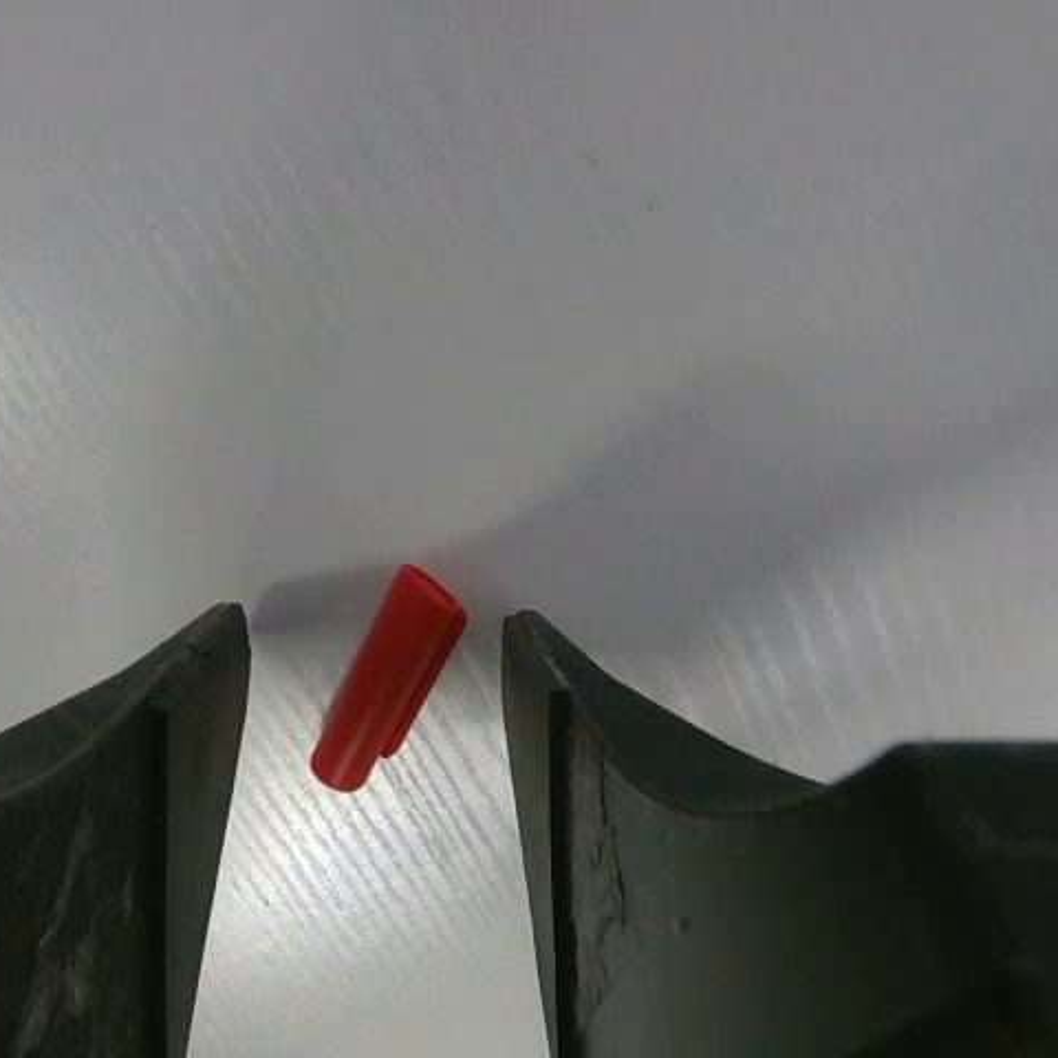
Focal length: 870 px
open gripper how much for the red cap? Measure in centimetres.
1.4 cm
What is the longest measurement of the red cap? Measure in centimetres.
4.1 cm
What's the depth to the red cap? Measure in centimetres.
14.5 cm
